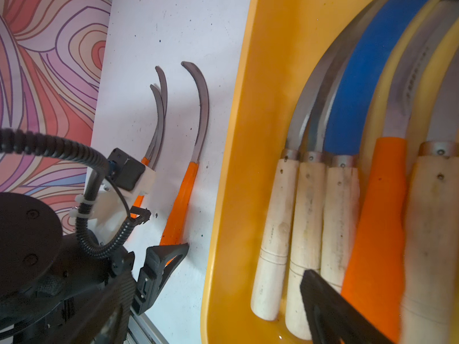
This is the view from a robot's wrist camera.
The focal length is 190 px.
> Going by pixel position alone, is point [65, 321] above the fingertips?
no
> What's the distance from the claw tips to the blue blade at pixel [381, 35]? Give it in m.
about 0.199 metres
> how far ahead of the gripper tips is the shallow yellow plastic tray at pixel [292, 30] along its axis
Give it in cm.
about 15.7 centimetres
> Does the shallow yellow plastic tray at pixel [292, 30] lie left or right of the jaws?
right
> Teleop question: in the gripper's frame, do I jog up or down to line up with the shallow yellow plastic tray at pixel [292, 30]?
up
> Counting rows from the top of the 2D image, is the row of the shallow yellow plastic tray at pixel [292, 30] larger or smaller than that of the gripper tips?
smaller
